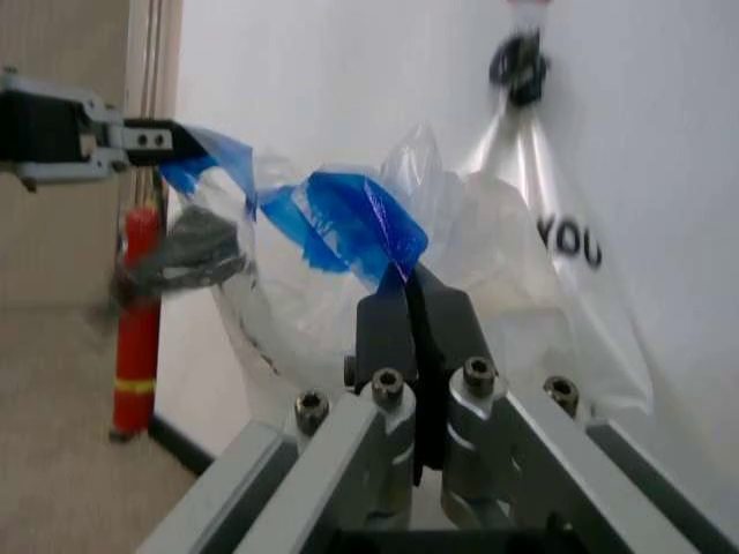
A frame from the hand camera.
Question: Tell me if point <652, 206> is nearer to the camera than 230 mm. Write 1 for yes and 0 for no.
Answer: 0

Question: Along the viewing direction, how far away is point <655, 215>? Use millimetres.
Answer: 390

Question: how far away is point <584, 366> from the camera in this shot
Use millimetres.
Answer: 376

Question: Taking 300 mm as the threshold, is point <53, 485> beyond it from the camera? Write 1 for yes and 0 for no.
Answer: 1

